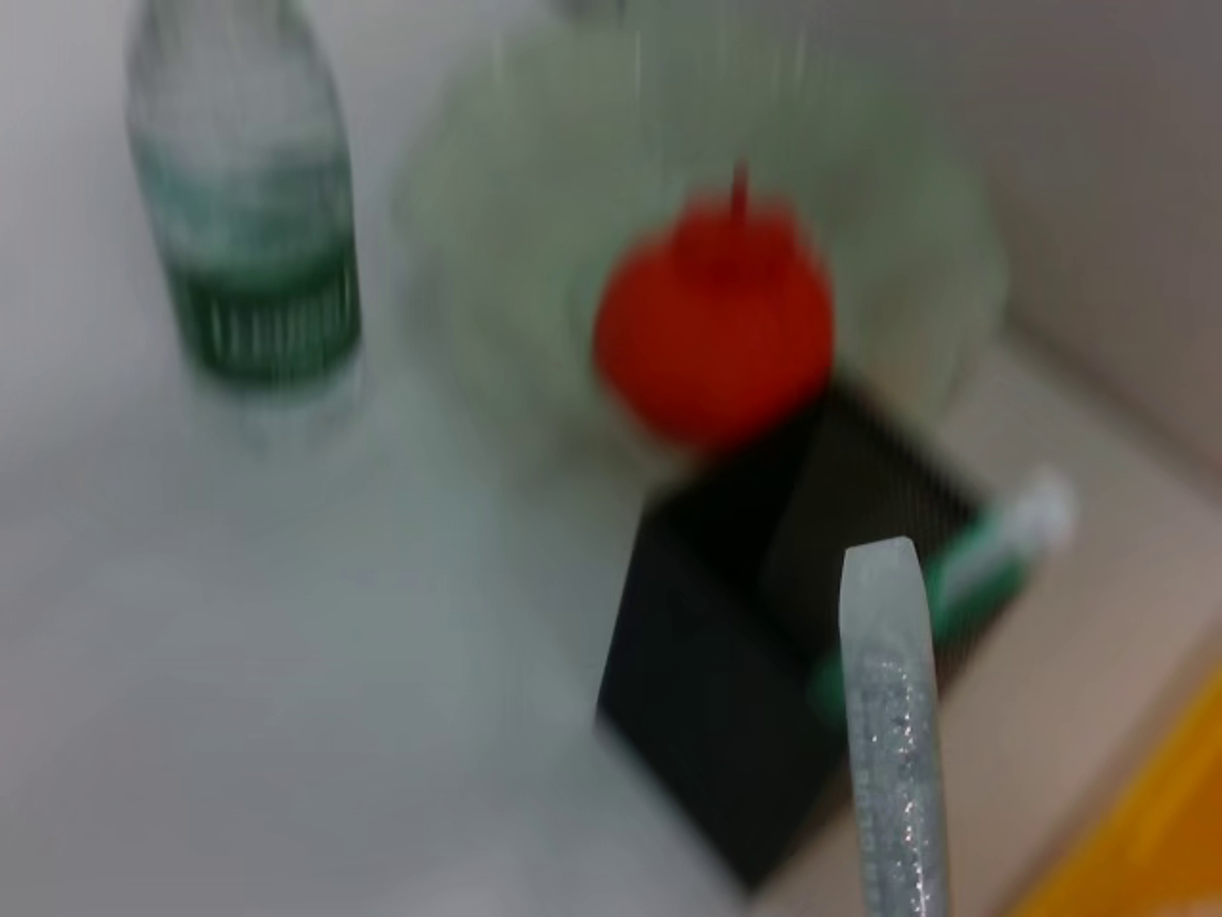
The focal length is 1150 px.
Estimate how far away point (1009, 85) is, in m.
0.437
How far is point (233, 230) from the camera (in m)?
0.328
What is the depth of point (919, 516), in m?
0.296
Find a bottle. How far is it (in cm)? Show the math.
Pixel: (235, 119)
Endpoints: (154, 227), (352, 194)
Apparent span = √((352 − 154)² + (227 − 194)²) = 201 px
Actual span ≈ 5.7 cm
Depth = focal length × actual span / apparent span = 1150 × 5.7 / 201 = 32.6 cm
